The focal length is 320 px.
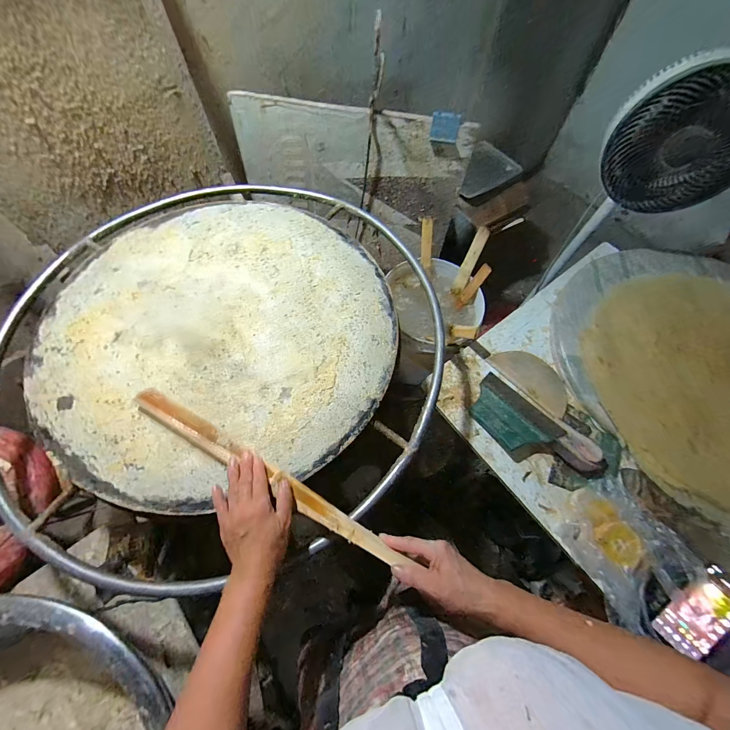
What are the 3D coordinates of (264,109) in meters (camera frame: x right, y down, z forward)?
(-0.246, -0.624, 0.780)

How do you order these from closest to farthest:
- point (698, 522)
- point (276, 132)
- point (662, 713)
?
point (662, 713) → point (698, 522) → point (276, 132)

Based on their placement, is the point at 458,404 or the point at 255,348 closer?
the point at 255,348

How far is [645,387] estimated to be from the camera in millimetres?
732

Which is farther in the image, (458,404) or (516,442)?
(458,404)

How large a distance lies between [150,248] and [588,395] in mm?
1009

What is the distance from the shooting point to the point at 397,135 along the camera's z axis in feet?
2.614

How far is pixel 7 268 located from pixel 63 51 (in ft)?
1.609

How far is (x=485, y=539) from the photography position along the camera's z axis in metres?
1.193

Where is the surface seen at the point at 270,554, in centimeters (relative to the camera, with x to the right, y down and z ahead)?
(-11.7, 23.5, 39.4)

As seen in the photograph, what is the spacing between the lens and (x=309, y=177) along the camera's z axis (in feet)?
2.962

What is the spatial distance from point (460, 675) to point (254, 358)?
0.488 m

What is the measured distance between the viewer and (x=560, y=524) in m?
0.616

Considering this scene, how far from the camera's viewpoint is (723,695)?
0.268 metres

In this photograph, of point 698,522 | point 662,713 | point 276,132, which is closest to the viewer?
point 662,713

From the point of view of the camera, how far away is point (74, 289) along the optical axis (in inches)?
24.21

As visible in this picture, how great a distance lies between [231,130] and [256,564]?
3.242 feet

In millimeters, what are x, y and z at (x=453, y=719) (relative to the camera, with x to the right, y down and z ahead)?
(64, 256, 231)

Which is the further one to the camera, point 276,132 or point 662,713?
point 276,132

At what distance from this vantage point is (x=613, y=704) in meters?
0.215

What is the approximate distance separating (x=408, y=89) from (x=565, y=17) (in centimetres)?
79.7

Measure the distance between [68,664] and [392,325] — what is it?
30.40 inches

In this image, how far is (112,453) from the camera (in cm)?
48.6
